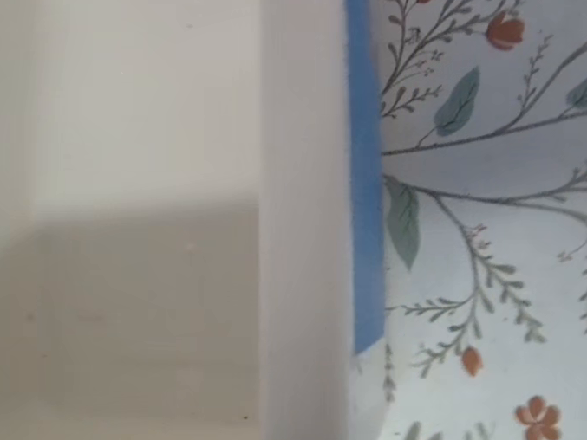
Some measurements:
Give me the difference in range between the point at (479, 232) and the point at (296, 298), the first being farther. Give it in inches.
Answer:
6.0
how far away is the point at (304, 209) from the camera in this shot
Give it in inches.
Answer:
3.5
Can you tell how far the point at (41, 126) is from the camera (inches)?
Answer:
11.7
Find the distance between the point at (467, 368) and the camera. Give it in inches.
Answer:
9.2
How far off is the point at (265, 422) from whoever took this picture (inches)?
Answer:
3.4
